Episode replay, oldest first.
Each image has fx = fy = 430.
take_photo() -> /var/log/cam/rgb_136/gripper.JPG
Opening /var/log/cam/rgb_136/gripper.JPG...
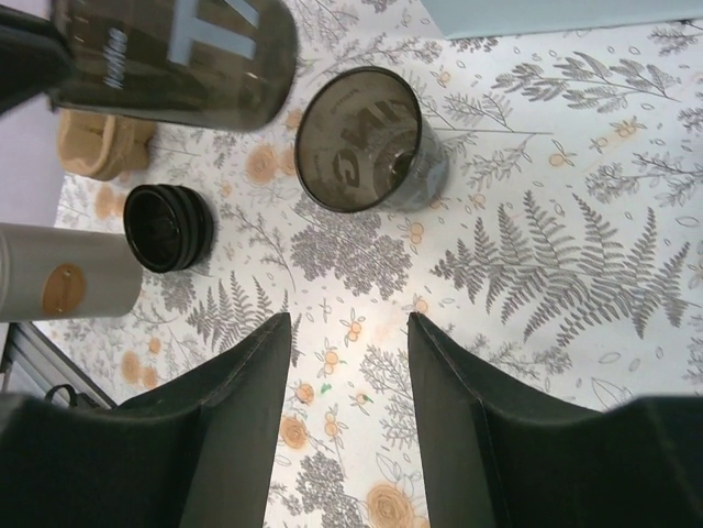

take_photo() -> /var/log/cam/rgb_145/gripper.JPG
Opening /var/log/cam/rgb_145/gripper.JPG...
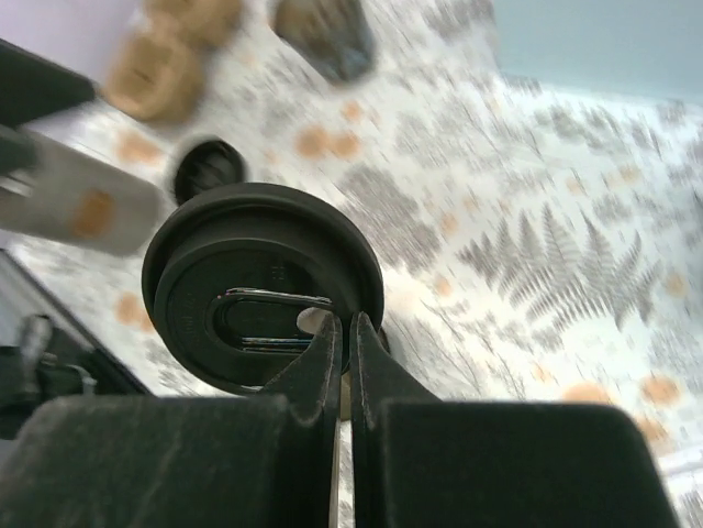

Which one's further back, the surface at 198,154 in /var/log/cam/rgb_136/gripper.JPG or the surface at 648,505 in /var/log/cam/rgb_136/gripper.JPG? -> the surface at 198,154 in /var/log/cam/rgb_136/gripper.JPG
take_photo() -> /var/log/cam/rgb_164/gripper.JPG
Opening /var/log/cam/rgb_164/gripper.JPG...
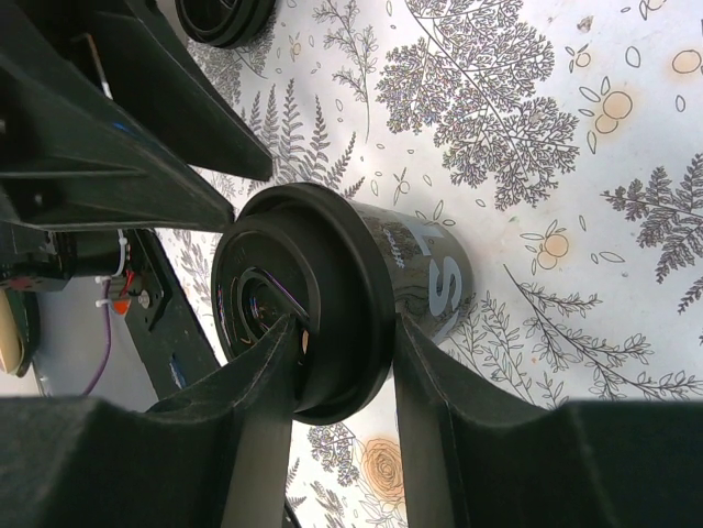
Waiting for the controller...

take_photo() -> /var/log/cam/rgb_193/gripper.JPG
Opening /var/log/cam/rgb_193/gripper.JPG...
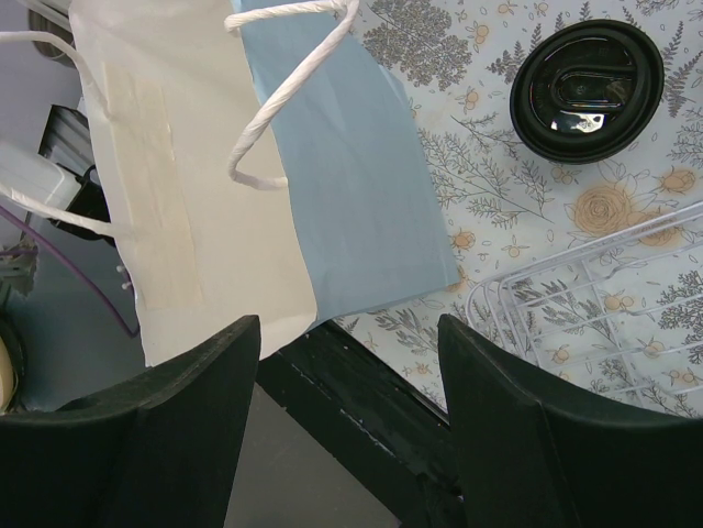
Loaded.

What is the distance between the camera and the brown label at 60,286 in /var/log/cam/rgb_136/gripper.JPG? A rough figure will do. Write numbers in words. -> forty-four centimetres
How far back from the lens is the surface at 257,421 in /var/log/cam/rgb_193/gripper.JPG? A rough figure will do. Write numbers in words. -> fifty-five centimetres
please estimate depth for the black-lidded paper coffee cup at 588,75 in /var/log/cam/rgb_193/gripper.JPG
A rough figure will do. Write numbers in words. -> twenty-seven centimetres
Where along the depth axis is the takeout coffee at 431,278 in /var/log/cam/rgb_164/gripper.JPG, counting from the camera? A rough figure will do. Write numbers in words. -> eighteen centimetres
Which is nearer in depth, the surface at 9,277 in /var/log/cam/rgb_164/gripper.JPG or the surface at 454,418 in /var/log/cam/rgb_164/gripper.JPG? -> the surface at 454,418 in /var/log/cam/rgb_164/gripper.JPG
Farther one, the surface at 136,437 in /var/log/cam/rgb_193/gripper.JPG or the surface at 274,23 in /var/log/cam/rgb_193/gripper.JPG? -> the surface at 274,23 in /var/log/cam/rgb_193/gripper.JPG
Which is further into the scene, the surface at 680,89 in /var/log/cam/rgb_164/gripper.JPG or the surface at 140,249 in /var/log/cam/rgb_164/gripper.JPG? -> the surface at 140,249 in /var/log/cam/rgb_164/gripper.JPG
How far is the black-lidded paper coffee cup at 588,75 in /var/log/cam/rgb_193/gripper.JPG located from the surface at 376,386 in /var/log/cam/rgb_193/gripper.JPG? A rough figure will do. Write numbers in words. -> thirty-four centimetres
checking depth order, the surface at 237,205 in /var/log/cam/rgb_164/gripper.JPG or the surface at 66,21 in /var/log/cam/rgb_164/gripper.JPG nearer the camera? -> the surface at 66,21 in /var/log/cam/rgb_164/gripper.JPG
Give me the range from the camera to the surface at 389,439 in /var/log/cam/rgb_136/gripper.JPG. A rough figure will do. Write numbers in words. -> thirty-four centimetres
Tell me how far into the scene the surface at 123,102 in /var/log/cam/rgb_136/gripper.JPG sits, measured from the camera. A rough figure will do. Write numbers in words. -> seventeen centimetres
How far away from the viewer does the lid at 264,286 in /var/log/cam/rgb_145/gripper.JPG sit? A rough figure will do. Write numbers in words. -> fifteen centimetres
